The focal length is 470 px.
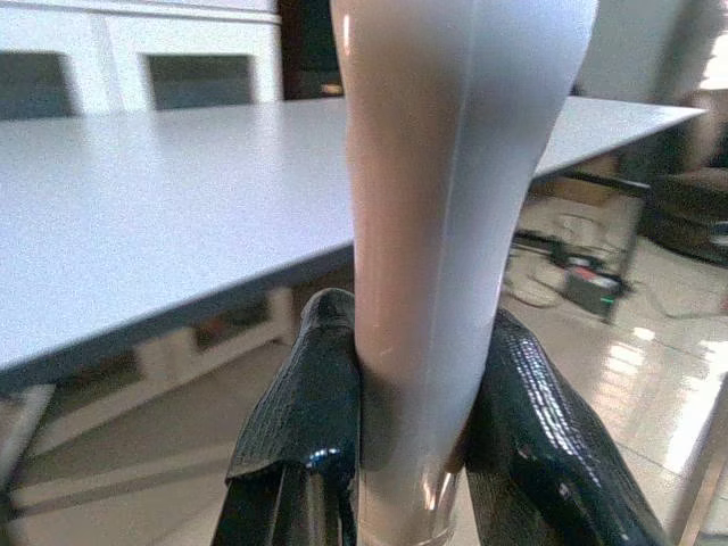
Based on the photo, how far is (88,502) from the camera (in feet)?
2.614

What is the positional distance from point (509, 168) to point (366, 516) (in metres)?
0.066

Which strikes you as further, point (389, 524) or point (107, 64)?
point (107, 64)

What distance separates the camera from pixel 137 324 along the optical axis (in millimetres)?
221

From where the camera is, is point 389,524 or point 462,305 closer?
point 462,305

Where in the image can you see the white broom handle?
(438,171)

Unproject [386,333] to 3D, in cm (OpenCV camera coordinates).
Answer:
(0.3, 0.8, 6.3)

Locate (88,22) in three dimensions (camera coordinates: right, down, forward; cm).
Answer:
(-44.5, -40.3, 73.3)

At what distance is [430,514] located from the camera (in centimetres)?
8.3

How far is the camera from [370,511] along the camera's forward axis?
0.082m

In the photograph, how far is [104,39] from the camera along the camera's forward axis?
29.60 inches

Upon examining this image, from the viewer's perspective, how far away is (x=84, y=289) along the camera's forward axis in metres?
0.241

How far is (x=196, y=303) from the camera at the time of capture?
0.240 m

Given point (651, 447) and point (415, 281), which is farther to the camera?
point (651, 447)

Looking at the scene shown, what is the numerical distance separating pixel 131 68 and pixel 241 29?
239 mm

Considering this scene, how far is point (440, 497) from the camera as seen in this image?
8.2 cm

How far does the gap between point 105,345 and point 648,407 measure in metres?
1.176

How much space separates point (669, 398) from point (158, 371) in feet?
3.833
